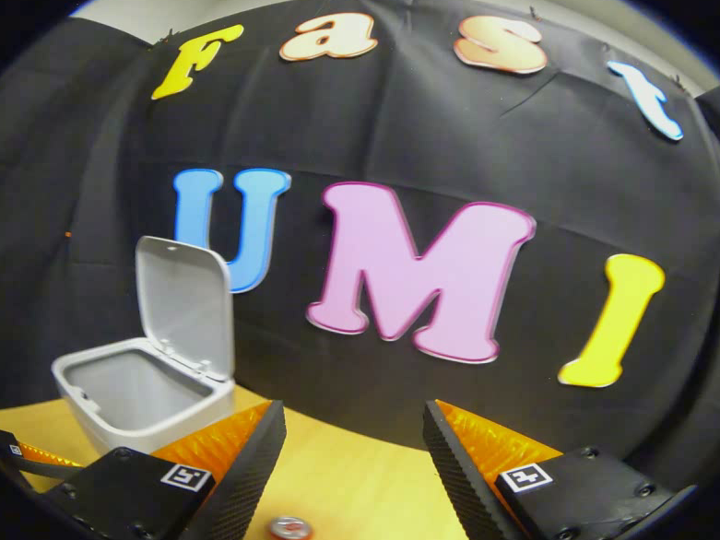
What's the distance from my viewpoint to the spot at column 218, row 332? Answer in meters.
0.302

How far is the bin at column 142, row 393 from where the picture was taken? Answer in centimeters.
33.7

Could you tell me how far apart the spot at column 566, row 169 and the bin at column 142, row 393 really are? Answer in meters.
0.841

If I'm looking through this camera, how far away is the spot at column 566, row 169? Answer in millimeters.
392

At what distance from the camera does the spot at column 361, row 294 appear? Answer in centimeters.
51.4

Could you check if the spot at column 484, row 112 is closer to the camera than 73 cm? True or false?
true

